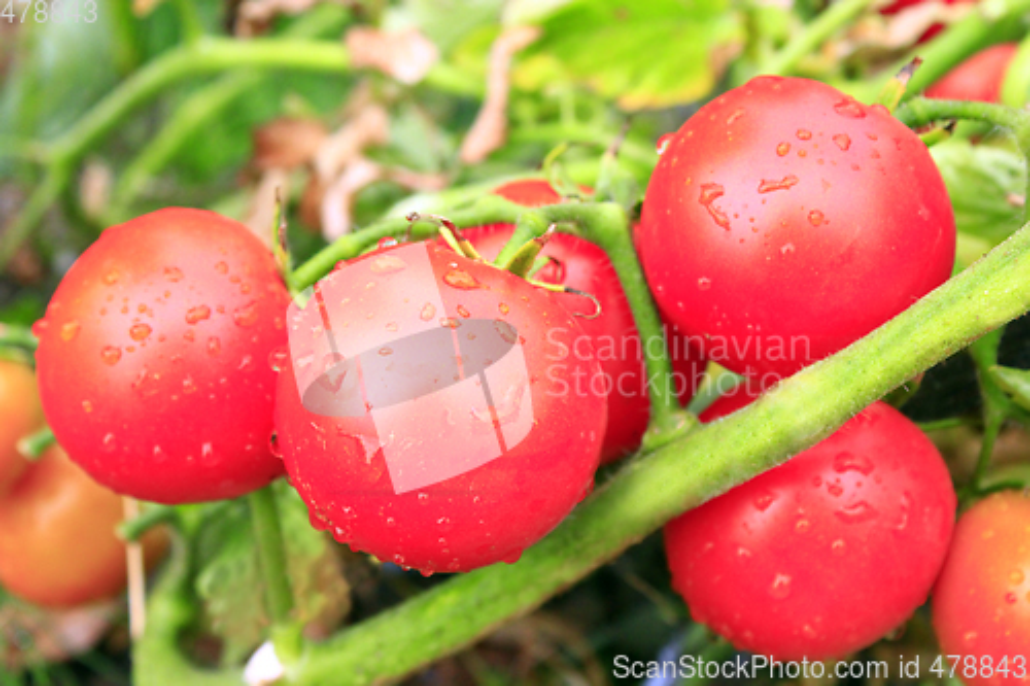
> Judging from the image, how far is the green stem at (x=272, y=555) from the tomato calyx at (x=516, y=260)? No need to be exact.
about 100 mm
> Depth estimate for the ripe tomato at (x=437, y=410), please. No need to be exact.
about 179 mm
> Estimate how far from the lens the tomato calyx at (x=516, y=260) is. No need to be exact.
about 194 mm
> What's the range from the camera to the green stem at (x=272, y=555)? No need to be exact.
about 248 mm
